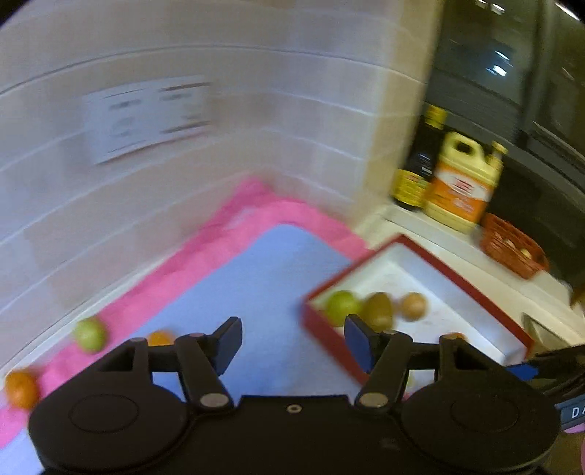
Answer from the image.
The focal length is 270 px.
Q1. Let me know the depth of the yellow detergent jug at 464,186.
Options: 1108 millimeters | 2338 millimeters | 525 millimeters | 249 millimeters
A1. 525 millimeters

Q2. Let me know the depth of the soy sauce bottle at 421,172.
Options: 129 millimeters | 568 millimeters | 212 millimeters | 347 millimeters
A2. 568 millimeters

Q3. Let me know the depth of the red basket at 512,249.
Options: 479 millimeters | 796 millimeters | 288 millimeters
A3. 479 millimeters

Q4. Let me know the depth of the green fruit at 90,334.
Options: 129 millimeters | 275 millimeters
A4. 275 millimeters

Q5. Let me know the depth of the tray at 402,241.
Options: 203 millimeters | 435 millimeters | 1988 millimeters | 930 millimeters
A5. 435 millimeters

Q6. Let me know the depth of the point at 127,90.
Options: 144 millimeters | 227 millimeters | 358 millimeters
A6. 227 millimeters

